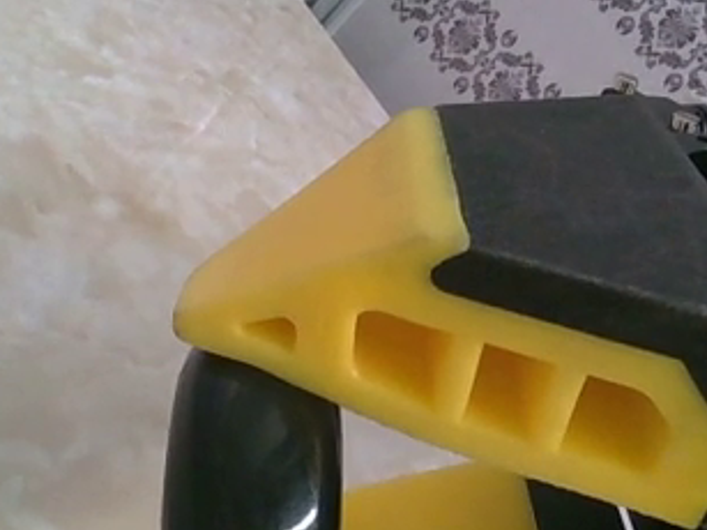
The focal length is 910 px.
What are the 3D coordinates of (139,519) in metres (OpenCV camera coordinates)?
(-0.074, 0.088, 0.313)

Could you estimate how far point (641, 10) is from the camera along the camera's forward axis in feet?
2.290

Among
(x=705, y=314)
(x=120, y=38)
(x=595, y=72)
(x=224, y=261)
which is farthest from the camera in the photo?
(x=595, y=72)

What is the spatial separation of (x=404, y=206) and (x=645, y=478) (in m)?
0.037

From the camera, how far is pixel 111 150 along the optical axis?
0.444m

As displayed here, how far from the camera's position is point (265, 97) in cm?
60.0

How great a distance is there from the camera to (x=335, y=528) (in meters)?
0.100

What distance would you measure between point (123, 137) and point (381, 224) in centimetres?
38.8

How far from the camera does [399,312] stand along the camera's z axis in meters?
0.092

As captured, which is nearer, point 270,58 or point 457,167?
point 457,167

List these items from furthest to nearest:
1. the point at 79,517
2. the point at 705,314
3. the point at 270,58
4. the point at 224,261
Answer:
the point at 270,58 → the point at 79,517 → the point at 224,261 → the point at 705,314

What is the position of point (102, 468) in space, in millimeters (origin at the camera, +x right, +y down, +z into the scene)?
(-88, 71, 317)

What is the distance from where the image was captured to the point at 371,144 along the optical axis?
0.356 ft

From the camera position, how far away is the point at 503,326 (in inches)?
3.48

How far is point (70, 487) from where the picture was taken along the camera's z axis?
30.3 centimetres

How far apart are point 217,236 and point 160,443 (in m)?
0.141

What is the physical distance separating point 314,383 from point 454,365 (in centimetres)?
1.7

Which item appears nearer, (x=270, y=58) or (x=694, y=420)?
(x=694, y=420)

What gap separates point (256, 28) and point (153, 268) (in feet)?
1.020

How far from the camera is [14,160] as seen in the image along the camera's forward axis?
1.282ft

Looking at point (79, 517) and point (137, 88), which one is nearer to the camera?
point (79, 517)

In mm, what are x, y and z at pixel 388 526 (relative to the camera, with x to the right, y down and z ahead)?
(6, 43, 148)

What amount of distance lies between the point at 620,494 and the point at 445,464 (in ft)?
1.259
